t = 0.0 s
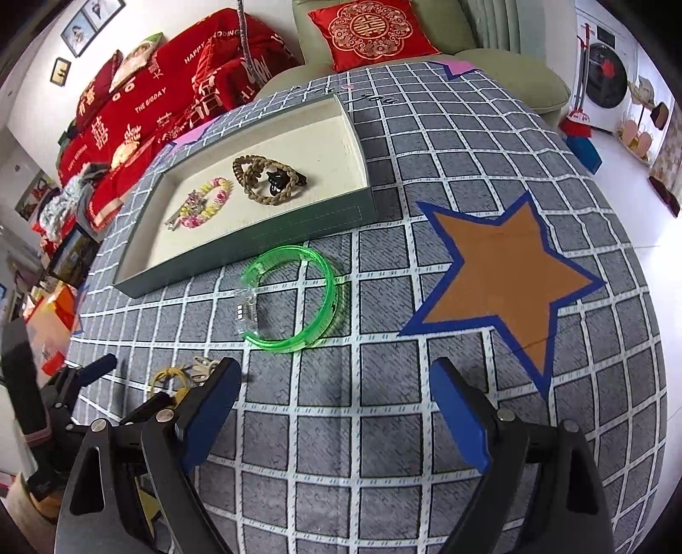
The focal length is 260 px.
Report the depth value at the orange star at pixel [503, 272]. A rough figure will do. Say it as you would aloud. fifteen centimetres
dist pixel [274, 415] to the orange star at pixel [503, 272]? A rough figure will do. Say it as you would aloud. seventeen centimetres
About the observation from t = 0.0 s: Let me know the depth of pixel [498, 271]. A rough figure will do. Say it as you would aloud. fifteen centimetres
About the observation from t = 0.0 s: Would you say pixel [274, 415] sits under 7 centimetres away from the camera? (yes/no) no
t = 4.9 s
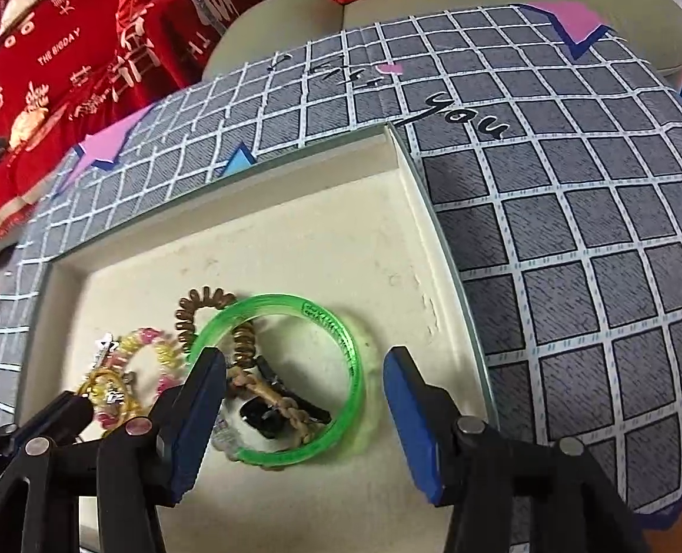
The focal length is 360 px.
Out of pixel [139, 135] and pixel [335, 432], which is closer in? pixel [335, 432]
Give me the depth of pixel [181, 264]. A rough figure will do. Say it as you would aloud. twenty-two centimetres
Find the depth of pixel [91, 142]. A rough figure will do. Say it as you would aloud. forty-two centimetres
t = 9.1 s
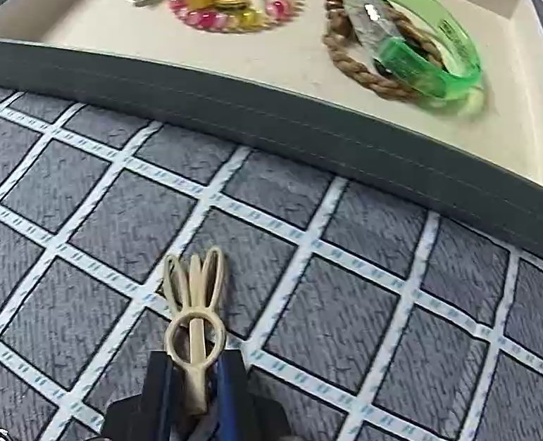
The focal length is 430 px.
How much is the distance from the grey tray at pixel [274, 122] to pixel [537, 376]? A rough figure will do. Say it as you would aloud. thirteen centimetres
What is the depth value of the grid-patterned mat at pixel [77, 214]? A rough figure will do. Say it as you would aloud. fifteen centimetres
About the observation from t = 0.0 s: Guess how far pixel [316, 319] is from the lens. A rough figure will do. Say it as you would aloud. sixteen centimetres
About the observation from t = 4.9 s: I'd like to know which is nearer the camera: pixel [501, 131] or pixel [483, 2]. pixel [501, 131]
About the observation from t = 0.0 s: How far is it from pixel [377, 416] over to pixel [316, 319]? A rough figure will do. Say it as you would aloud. seven centimetres
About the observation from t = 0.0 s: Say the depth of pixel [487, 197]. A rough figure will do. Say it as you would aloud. seventeen centimetres
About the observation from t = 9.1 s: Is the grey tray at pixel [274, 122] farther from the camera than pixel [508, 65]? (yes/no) no
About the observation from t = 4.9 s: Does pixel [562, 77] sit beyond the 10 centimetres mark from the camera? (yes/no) yes
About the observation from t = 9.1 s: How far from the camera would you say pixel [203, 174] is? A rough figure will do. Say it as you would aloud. sixteen centimetres
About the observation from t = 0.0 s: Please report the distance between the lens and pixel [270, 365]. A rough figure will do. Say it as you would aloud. sixteen centimetres
